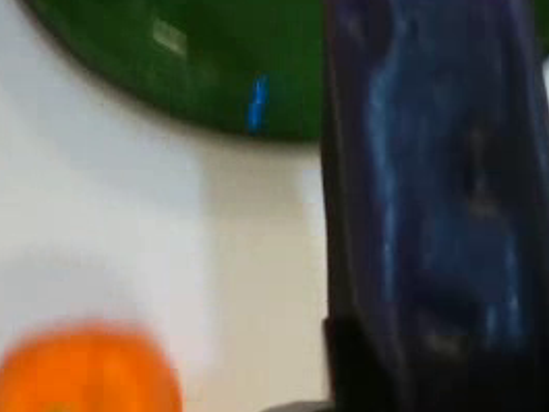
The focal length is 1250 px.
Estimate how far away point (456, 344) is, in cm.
15.8
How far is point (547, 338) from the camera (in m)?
0.159
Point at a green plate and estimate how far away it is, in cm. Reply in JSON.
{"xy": [187, 9], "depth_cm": 43.1}
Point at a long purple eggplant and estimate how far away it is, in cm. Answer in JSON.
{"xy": [454, 201], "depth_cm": 16.2}
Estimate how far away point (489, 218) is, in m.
0.162
